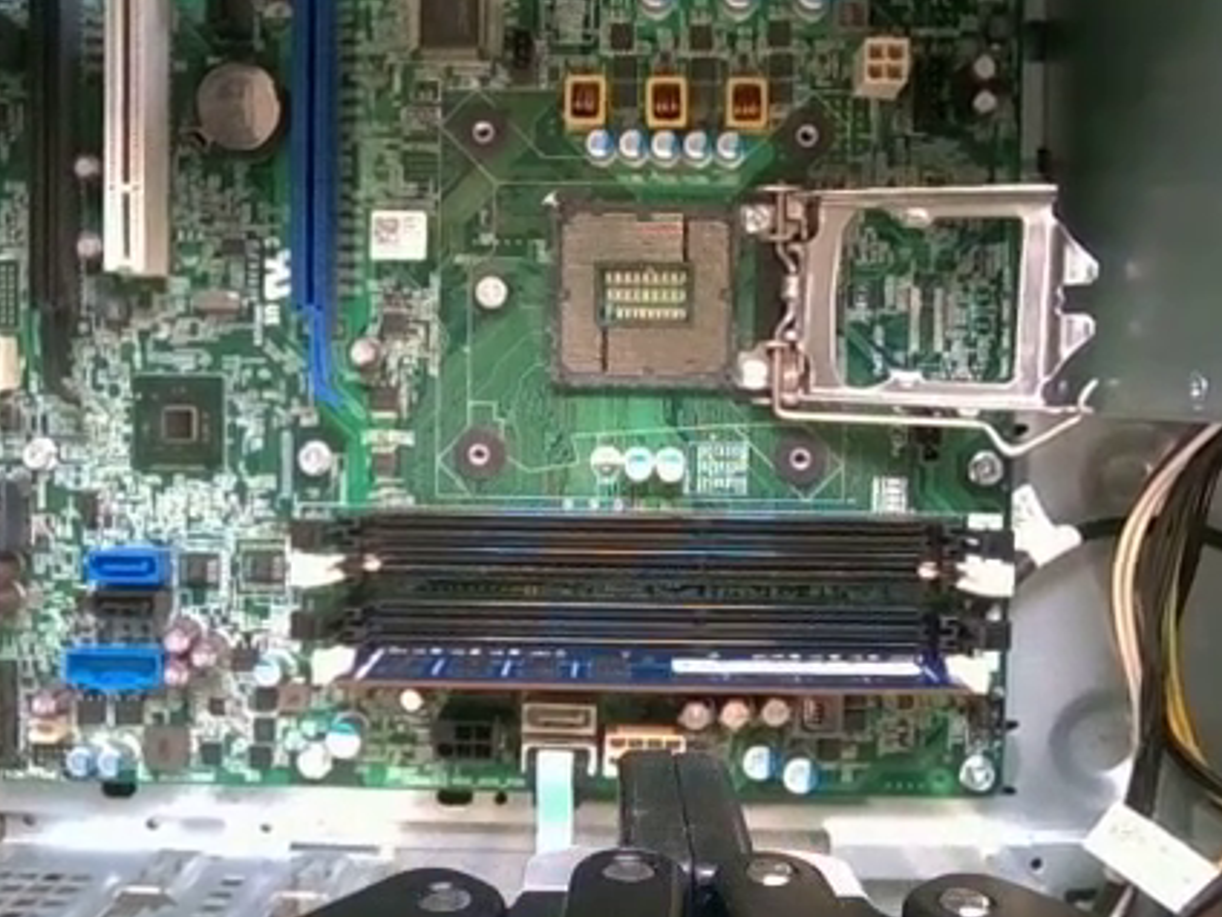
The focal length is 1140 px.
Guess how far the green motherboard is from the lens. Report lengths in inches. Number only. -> 10.5
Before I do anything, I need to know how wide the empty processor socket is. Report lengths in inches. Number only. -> 1.6
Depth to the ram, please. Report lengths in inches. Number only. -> 9.8
